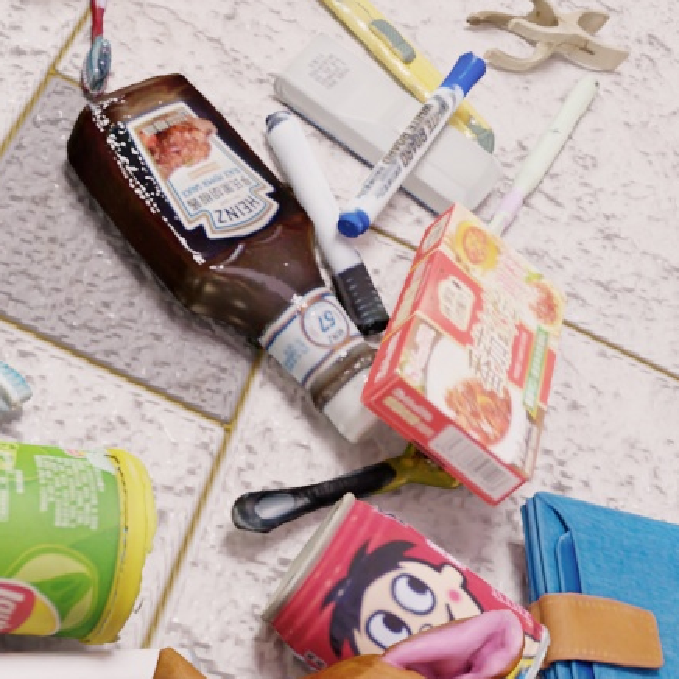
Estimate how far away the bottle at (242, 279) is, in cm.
65.1
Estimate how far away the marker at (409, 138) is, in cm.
72.1
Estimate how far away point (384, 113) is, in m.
0.741
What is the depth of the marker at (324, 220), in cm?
70.0
